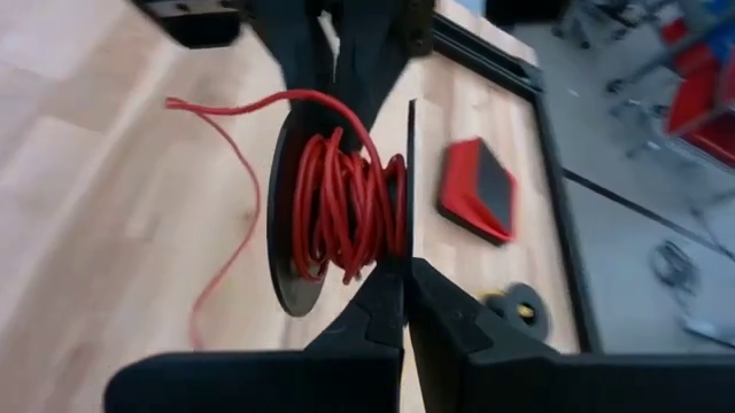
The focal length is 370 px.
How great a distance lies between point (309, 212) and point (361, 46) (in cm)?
6.1

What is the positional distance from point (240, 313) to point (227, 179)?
0.121 metres

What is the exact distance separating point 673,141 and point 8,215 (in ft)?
10.983

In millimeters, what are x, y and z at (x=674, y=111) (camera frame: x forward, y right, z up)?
(2549, 2116, 669)

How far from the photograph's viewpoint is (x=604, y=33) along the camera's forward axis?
3521mm

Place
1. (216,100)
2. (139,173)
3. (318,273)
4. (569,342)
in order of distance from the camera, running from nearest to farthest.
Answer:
(318,273)
(139,173)
(216,100)
(569,342)

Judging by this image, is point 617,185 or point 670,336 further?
point 617,185

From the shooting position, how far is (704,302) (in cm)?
221.7

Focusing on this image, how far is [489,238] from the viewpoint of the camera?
45.2cm

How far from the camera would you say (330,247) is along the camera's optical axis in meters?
0.115

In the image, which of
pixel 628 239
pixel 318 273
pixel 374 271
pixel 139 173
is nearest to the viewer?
pixel 374 271

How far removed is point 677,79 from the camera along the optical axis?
269.3 centimetres

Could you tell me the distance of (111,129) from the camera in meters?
0.309

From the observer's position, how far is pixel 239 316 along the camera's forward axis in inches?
11.48

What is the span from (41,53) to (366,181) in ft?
1.171

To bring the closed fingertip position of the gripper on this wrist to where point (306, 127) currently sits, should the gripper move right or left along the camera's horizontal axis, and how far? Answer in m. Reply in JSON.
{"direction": "left", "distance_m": 0.032}

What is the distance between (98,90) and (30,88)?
0.144 feet

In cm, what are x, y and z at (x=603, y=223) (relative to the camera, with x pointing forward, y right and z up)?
(210.6, 133.6, -8.5)

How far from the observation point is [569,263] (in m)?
0.500

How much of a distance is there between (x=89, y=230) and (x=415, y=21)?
27.2cm

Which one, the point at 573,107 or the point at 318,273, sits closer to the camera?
the point at 318,273

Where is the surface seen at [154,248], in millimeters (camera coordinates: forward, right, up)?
(285, -166, -31)

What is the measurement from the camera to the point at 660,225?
2.405m

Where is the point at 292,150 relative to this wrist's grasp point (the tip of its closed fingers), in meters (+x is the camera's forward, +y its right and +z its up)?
(0.007, -0.035, 0.036)

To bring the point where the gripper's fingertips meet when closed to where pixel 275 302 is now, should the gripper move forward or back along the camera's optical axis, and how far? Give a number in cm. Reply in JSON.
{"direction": "forward", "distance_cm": 19.9}

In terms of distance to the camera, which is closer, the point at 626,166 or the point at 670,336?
the point at 670,336

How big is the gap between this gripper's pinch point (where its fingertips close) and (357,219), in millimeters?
22
